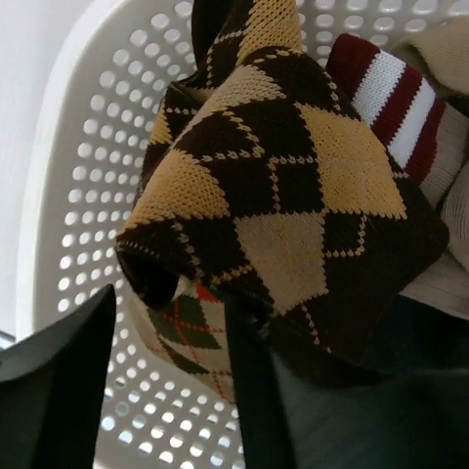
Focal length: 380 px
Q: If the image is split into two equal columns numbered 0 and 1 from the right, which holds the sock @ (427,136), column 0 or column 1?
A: column 0
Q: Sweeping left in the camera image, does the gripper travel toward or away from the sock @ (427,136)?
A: away from
